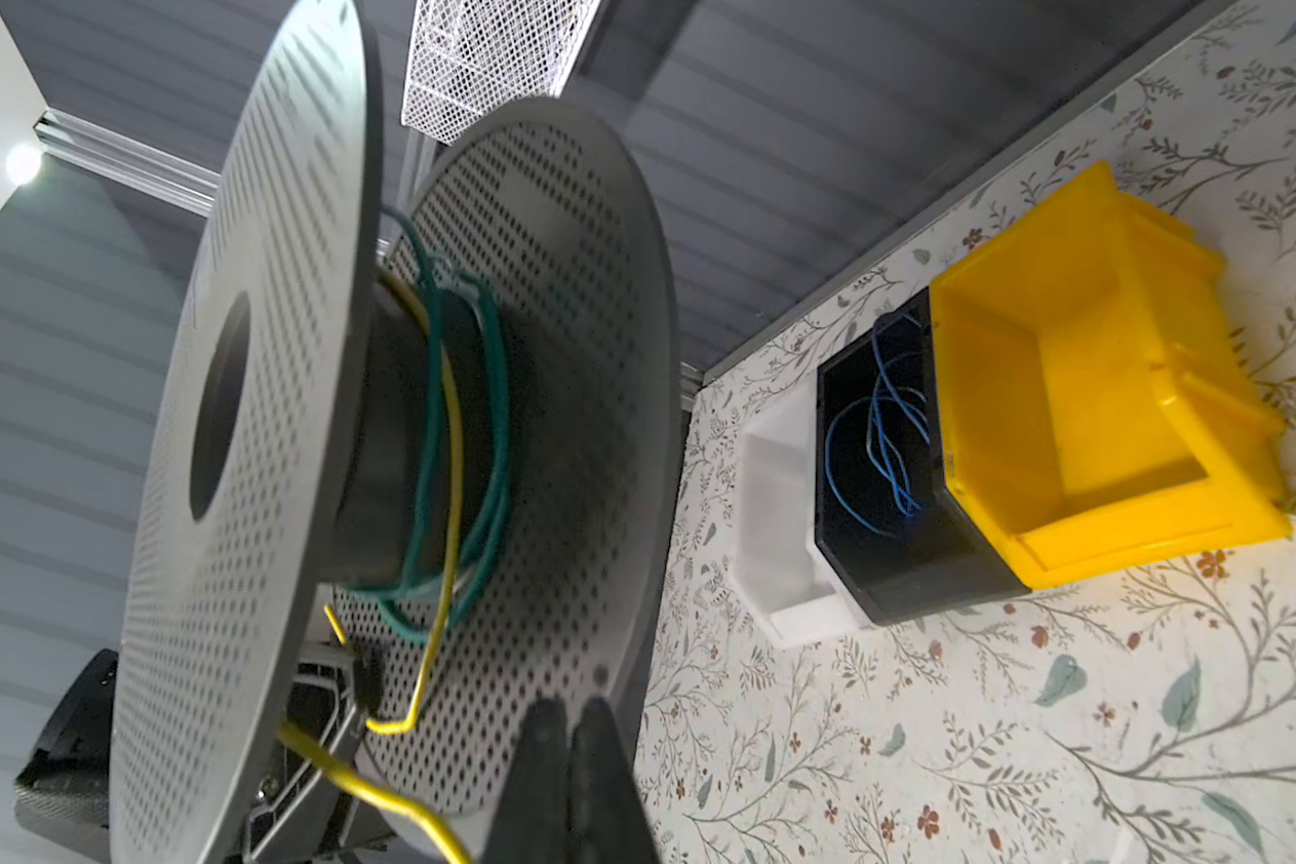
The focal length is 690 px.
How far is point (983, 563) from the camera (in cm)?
39.2
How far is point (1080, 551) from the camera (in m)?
0.347
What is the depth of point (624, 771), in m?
0.077
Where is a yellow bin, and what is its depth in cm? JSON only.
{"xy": [1111, 426], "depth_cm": 38.8}
